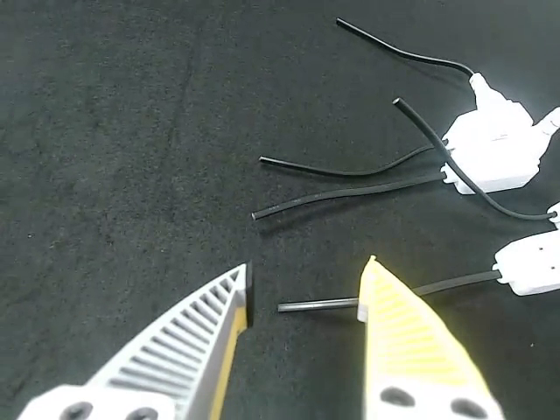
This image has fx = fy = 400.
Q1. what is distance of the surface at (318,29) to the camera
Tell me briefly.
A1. 33.3 centimetres from the camera.

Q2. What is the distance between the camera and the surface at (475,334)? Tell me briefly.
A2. Maybe 22.0 centimetres.

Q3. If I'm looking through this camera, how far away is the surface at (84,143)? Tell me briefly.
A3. I'd say 26.2 centimetres.

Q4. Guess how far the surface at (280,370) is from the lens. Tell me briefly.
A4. Somewhere near 20.4 centimetres.

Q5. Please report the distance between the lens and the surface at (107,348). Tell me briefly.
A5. About 20.3 centimetres.

